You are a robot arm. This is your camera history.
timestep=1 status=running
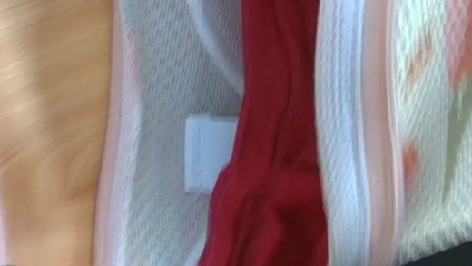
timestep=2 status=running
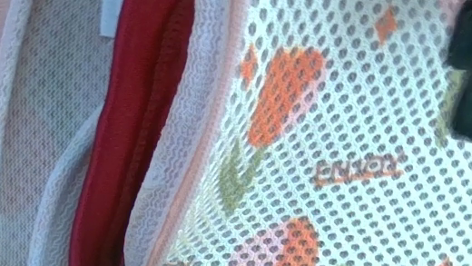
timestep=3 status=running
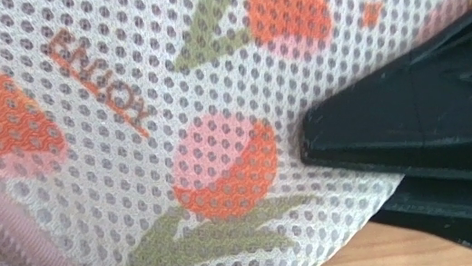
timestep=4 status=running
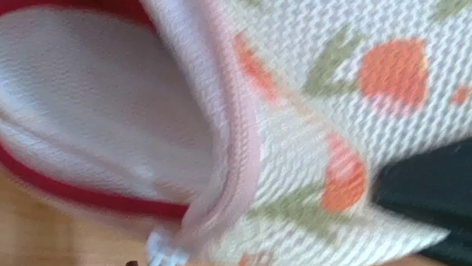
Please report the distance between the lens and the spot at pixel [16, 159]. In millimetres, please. 135
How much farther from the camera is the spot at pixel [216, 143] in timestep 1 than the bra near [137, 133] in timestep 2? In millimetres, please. 54
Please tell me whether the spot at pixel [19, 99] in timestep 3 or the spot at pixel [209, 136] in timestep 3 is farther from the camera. spot at pixel [209, 136] in timestep 3
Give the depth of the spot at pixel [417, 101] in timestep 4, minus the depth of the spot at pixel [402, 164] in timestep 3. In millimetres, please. 37
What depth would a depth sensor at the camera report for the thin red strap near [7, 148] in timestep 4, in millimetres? 135
